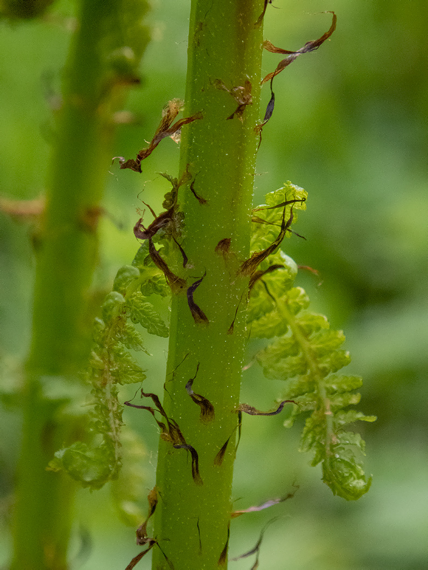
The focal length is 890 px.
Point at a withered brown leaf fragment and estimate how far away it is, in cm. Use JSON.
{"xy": [287, 62], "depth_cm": 7.9}
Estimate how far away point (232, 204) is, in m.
0.081
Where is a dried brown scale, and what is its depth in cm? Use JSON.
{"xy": [166, 270], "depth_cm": 8.0}
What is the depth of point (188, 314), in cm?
8.1
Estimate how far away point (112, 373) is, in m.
0.086
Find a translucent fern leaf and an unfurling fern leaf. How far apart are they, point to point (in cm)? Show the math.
Translucent fern leaf: pixel (146, 315), depth ≈ 8.4 cm
Unfurling fern leaf: pixel (307, 360), depth ≈ 9.4 cm
Difference in the image plane ≈ 1.7 cm
Depth difference = 9.4 − 8.4 = 1.0 cm
Straight-line distance = √(difference in the image plane² + depth difference²) = √(1.7² + 1.0²) = 2.0 cm
